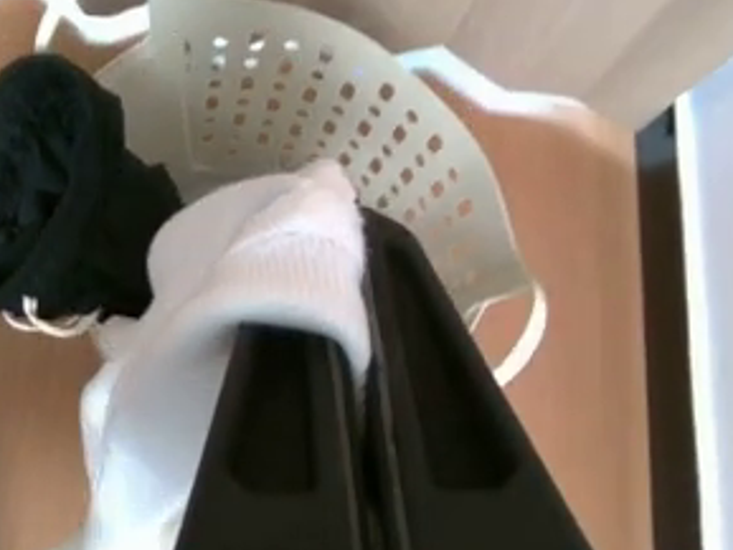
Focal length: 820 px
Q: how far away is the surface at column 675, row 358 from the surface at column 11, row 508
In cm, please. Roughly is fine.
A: Approximately 82 centimetres.
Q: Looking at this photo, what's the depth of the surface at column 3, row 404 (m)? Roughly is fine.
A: It's 0.90 metres away.
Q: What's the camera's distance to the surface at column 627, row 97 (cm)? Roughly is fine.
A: It's roughly 117 centimetres from the lens.
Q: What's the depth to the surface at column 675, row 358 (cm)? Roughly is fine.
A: Close to 109 centimetres.
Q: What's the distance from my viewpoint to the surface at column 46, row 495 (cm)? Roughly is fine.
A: Depth: 88 centimetres.
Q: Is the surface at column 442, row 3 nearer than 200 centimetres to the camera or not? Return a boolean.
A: True
